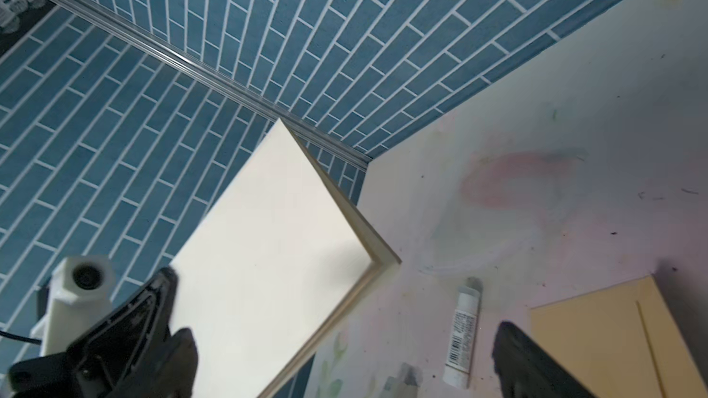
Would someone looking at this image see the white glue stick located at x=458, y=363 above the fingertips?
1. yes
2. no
2. no
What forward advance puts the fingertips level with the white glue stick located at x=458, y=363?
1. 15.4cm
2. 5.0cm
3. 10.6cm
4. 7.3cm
1. 15.4cm
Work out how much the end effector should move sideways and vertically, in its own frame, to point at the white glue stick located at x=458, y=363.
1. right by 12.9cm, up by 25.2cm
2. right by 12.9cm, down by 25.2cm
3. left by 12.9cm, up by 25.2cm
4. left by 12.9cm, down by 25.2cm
2. right by 12.9cm, down by 25.2cm
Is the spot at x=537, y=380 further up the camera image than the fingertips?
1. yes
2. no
2. no
